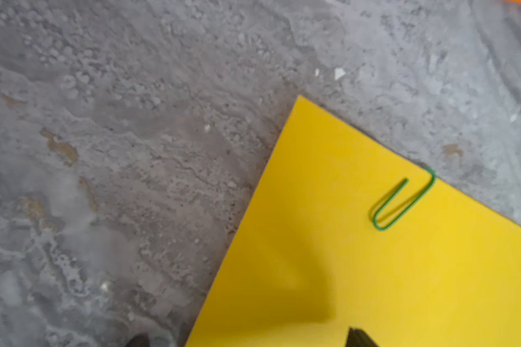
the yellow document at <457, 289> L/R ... right
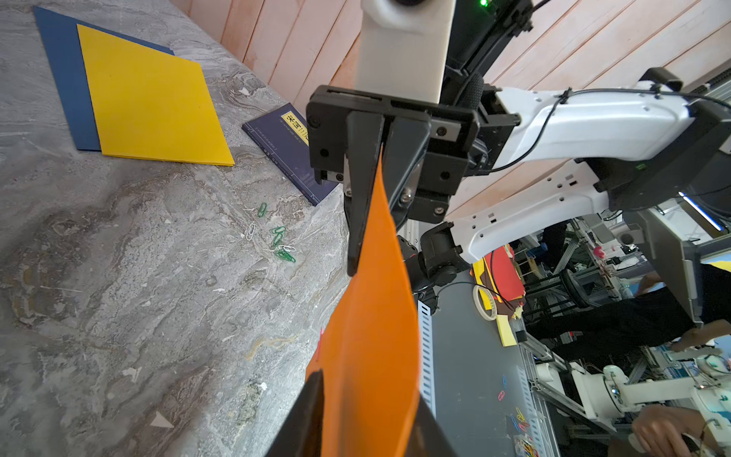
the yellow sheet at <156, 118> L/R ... left
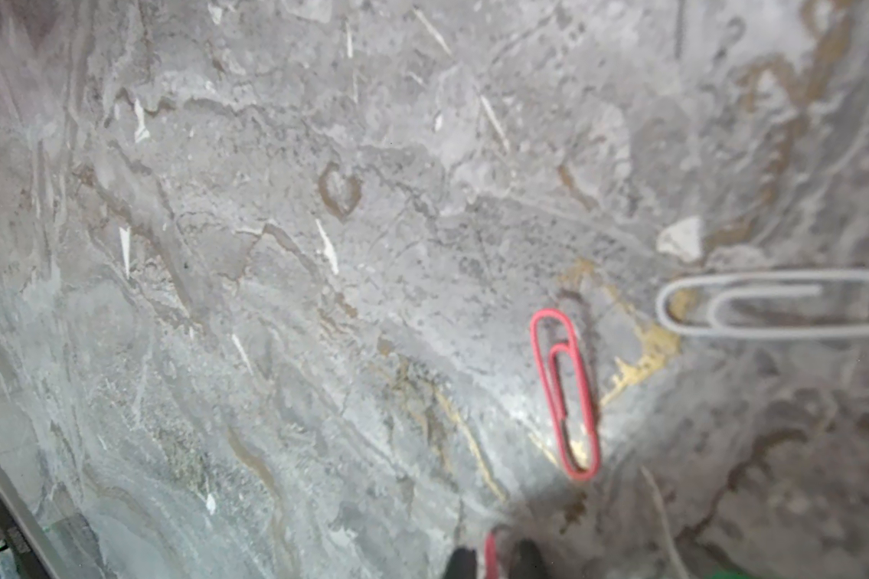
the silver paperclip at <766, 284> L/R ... right
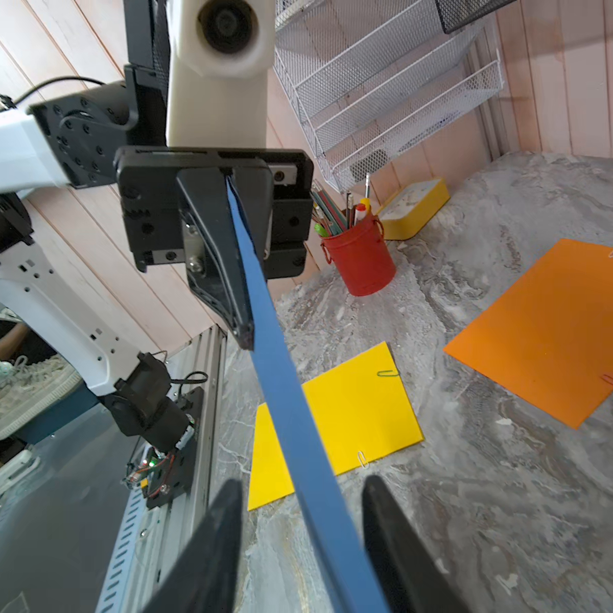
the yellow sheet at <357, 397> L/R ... right
